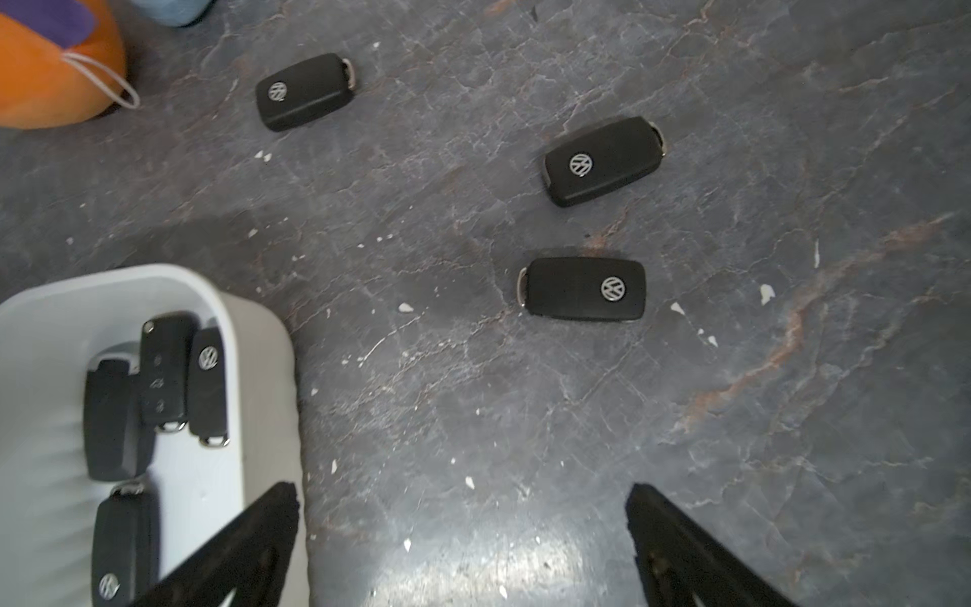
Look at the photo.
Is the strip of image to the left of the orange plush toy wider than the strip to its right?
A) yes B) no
B
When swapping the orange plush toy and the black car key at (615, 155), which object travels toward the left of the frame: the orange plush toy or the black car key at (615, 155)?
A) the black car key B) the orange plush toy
A
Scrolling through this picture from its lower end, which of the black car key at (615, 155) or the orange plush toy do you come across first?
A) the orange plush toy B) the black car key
B
